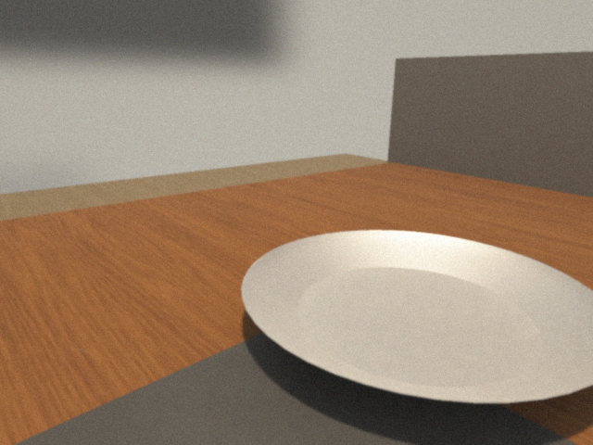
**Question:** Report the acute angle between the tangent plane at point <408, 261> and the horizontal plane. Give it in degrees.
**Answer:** Around 26 degrees.

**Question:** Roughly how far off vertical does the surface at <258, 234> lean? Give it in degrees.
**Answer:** Around 90 degrees.

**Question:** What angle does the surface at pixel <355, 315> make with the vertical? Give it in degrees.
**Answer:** Around 90 degrees.

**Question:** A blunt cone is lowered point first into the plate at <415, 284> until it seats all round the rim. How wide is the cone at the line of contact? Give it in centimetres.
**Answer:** Around 25 centimetres.

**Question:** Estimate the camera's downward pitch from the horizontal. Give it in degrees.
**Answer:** Around 17 degrees.

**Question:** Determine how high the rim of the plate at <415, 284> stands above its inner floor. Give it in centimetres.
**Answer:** Around 2 centimetres.

